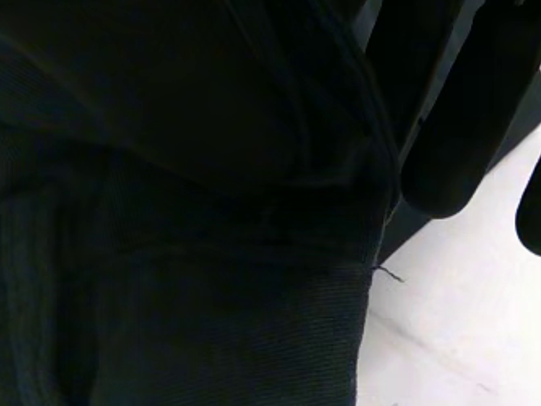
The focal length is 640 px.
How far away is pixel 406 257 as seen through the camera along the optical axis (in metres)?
0.254

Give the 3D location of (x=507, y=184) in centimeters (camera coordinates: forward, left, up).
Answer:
(31.2, -11.9, 1.0)

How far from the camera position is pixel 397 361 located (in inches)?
8.91

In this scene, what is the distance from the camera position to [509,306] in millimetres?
270

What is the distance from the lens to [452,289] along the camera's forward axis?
0.844 feet

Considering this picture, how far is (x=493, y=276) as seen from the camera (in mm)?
273

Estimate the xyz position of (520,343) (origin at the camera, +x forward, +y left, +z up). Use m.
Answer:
(0.262, -0.107, -0.061)

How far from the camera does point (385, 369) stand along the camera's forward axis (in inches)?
8.75

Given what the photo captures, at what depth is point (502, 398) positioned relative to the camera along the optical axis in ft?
0.795

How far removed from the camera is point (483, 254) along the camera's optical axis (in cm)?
27.7

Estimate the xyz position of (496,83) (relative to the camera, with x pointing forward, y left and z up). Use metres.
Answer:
(0.120, -0.043, 0.023)

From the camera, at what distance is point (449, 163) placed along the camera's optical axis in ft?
0.403
